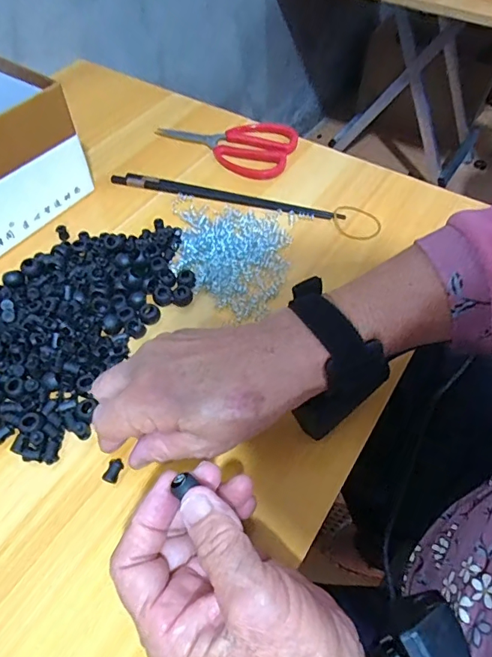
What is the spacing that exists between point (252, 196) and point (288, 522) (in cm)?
32.8

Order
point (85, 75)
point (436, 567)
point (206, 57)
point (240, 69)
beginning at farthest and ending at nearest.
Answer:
point (240, 69) → point (206, 57) → point (85, 75) → point (436, 567)

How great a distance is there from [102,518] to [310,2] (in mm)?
1324

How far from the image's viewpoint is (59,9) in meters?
0.609

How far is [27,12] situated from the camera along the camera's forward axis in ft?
1.940

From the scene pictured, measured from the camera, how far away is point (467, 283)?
0.258m

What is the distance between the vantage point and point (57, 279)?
38.1 cm

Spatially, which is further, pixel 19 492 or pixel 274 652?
pixel 19 492

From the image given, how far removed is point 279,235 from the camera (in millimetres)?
437

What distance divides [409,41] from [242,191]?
0.848m

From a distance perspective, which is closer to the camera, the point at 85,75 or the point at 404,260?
the point at 404,260

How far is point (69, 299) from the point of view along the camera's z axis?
372 mm

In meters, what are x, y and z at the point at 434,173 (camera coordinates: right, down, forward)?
(0.543, -0.448, 1.300)

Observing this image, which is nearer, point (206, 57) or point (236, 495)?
point (236, 495)

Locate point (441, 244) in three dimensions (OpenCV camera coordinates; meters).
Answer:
(0.118, -0.050, 0.270)

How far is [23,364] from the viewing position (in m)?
0.332

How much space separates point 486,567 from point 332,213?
0.326 meters

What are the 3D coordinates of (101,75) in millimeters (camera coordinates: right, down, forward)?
(-199, -347, 619)

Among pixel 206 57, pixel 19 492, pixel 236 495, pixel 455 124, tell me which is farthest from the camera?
pixel 455 124

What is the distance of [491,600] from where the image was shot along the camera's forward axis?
0.269 metres

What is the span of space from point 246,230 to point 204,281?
7.5 cm

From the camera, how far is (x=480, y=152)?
56.02 inches

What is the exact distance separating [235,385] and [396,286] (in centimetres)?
10.9
